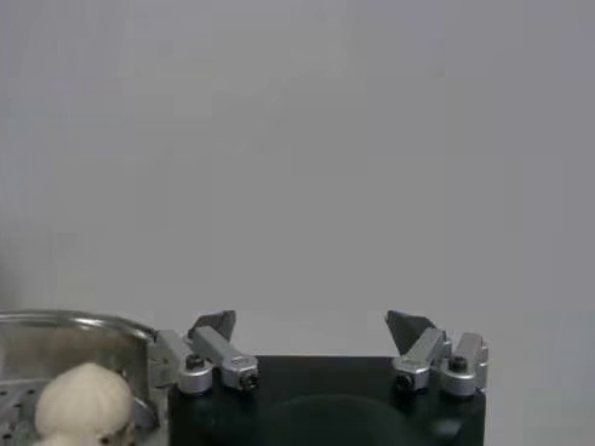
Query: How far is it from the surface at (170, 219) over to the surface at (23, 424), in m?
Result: Around 0.346 meters.
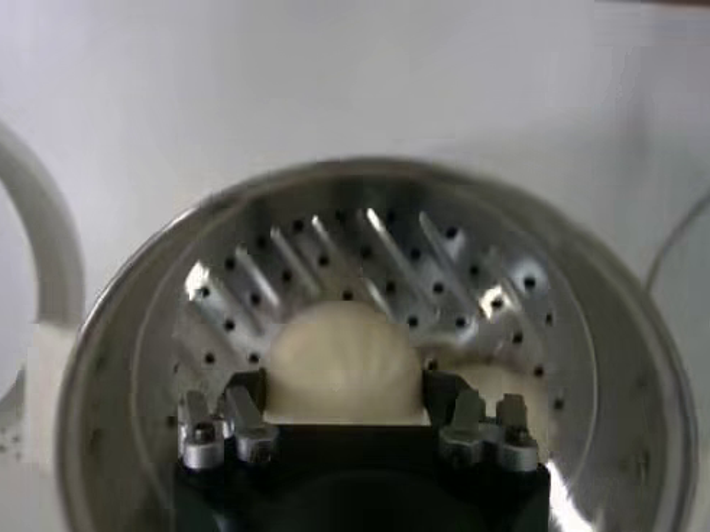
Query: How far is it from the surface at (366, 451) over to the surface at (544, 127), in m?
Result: Around 0.345 meters.
